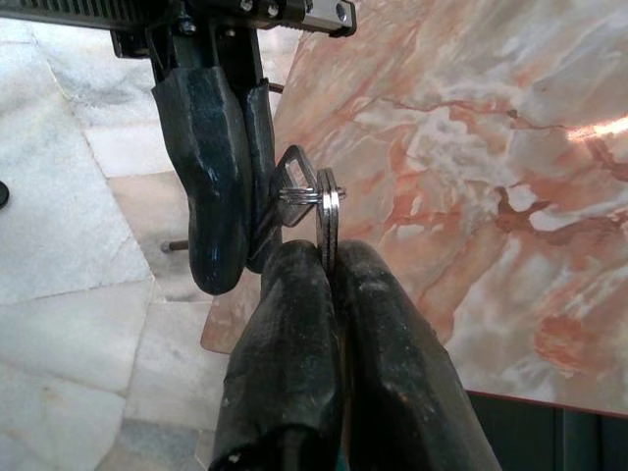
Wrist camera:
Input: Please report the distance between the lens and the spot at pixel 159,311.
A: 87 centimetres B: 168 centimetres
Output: A
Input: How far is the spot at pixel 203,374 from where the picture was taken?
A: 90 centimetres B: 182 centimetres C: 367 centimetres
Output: A
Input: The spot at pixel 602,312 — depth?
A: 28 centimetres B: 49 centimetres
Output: A
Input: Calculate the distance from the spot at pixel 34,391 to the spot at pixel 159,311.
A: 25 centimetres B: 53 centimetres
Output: A
